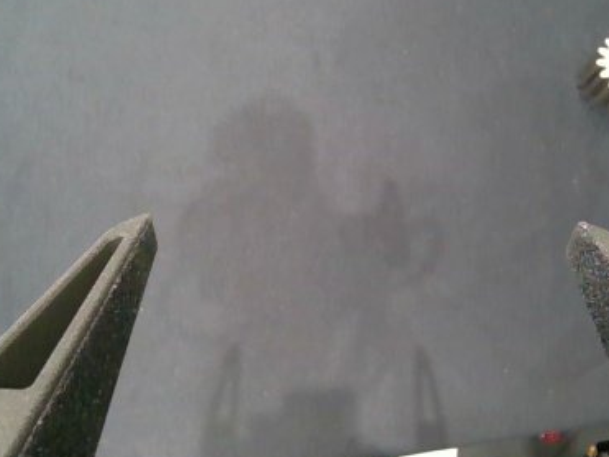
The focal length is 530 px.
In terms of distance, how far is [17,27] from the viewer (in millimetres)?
351

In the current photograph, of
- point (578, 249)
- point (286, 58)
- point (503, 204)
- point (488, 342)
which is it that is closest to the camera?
point (578, 249)

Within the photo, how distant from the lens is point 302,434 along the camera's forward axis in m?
0.291

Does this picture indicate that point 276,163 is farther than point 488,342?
Yes

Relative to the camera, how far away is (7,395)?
7.4cm

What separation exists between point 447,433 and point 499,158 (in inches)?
6.62

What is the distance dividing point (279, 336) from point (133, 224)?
0.198 m

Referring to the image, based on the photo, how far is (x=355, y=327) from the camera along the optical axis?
0.306 m

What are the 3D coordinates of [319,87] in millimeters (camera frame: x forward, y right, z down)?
(343, 10, -89)

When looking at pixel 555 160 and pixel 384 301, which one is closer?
pixel 384 301

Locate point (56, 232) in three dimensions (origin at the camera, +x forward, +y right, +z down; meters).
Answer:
(0.318, -0.146, 0.003)

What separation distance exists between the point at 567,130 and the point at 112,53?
294 mm

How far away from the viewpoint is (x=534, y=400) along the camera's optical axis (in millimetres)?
295

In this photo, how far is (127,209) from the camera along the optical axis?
12.68 inches

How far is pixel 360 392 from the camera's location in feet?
0.973

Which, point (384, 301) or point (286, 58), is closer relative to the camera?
point (384, 301)

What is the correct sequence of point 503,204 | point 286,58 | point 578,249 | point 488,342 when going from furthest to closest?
point 286,58, point 503,204, point 488,342, point 578,249

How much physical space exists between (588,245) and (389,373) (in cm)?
20.1

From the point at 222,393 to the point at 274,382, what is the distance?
0.030m

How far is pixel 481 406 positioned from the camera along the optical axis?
0.966 feet

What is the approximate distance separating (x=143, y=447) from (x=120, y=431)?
0.016 metres

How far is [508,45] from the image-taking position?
0.350 m

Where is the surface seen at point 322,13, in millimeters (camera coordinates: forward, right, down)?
(356, 12, -141)
